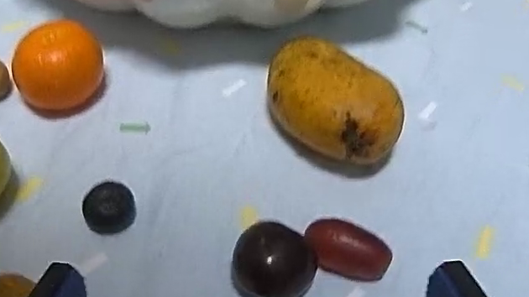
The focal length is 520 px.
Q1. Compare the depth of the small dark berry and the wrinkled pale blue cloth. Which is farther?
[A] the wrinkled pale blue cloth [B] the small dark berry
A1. [A]

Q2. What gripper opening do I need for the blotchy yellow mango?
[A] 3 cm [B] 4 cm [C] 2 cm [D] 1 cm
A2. [B]

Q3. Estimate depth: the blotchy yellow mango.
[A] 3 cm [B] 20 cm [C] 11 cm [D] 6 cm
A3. [B]

